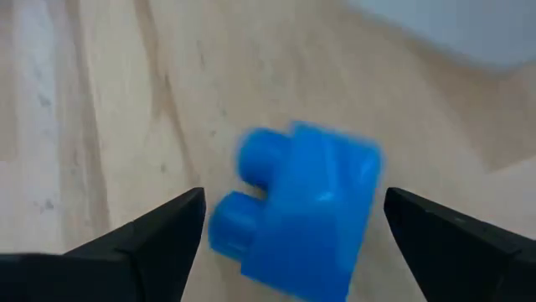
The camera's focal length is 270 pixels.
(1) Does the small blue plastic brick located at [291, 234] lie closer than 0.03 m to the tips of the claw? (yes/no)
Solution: yes
